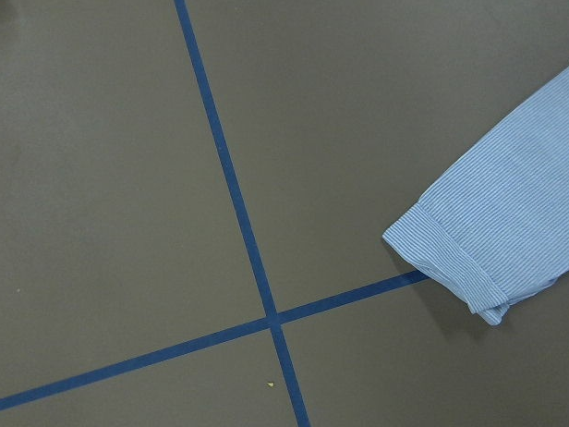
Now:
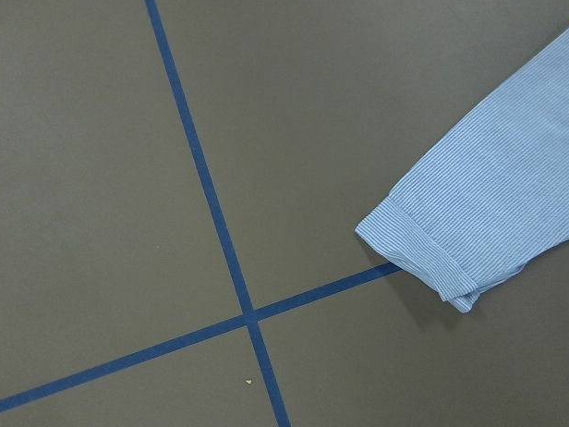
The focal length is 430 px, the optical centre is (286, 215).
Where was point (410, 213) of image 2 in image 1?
[440, 221]
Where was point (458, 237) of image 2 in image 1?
[489, 247]
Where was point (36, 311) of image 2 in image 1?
[61, 305]
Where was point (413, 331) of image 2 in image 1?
[438, 341]
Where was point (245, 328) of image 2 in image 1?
[268, 331]
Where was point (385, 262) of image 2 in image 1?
[412, 269]
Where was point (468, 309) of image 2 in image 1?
[498, 322]
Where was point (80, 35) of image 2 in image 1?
[109, 29]
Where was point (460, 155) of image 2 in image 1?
[493, 163]
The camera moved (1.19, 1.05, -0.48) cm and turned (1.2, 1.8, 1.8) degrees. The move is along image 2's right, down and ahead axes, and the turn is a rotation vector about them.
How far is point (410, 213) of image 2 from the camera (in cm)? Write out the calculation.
In image 1: (440, 221)
Lens distortion: small
Corrected for the turn = (440, 221) rotated by (-1.2, -1.8, -1.8) degrees = (425, 225)
Disparity in x = 425 - 410 = 15 px
Pixels from centre = 425 - 286 = 139 px
Depth = (focal length * move right - pixels from centre * move ahead) / disparity = (430 * 1.19 - 139 * (-0.48)) / 15 = (511.7 - (-66.72)) / 15 = 578.42 / 15 = 38.6 cm
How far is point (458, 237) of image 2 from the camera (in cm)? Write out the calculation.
In image 1: (489, 247)
Lens distortion: small
Corrected for the turn = (489, 247) rotated by (-1.2, -1.8, -1.8) degrees = (474, 249)
Disparity in x = 474 - 458 = 16 px
Pixels from centre = 474 - 286 = 188 px
Depth = (focal length * move right - pixels from centre * move ahead) / disparity = (430 * 1.19 - 188 * (-0.48)) / 16 = (511.7 - (-90.24)) / 16 = 601.94 / 16 = 37.6 cm
